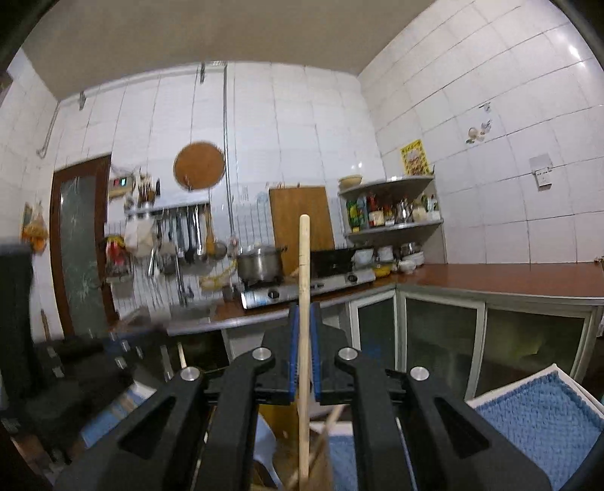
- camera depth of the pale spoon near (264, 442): 0.14 m
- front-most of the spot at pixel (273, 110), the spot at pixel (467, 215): the spot at pixel (467, 215)
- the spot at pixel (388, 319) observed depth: 1.17 m
